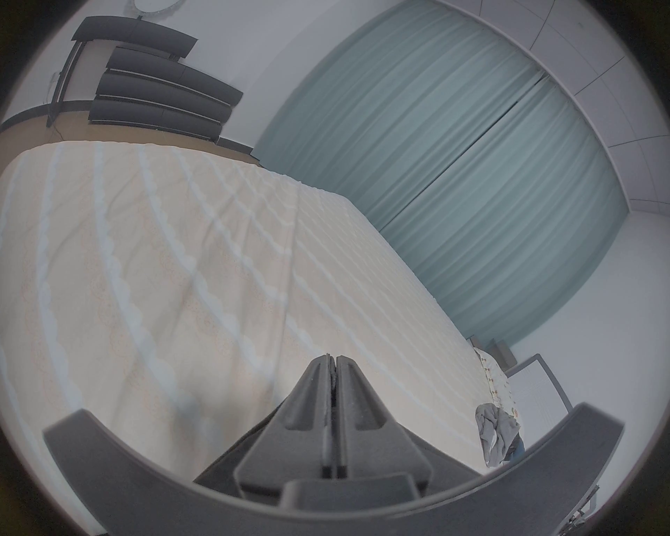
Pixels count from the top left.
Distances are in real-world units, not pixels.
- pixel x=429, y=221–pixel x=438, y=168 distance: 43cm
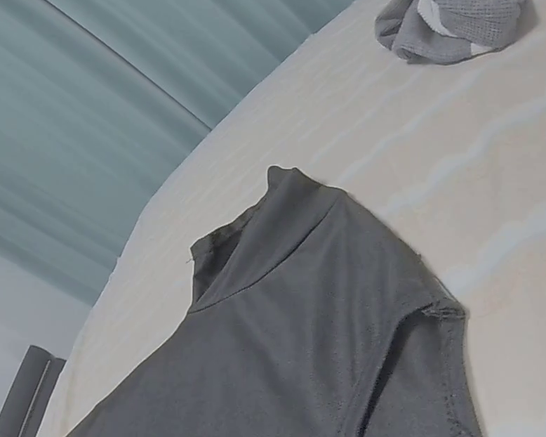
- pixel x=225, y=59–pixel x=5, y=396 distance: 221cm
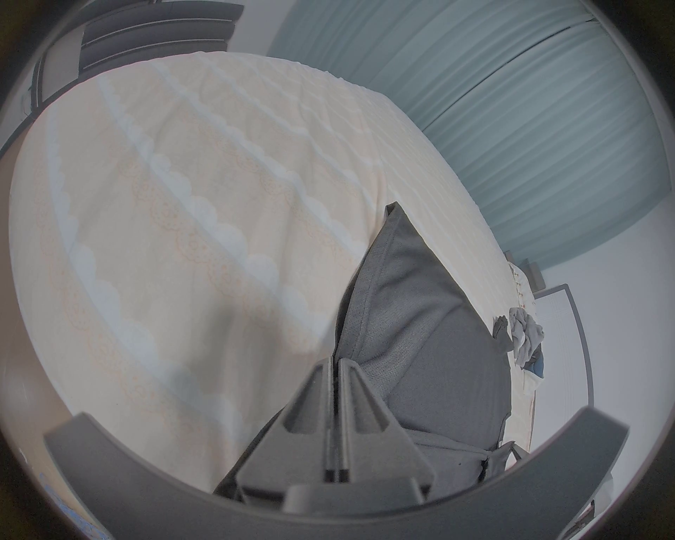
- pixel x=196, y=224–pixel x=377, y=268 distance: 14cm
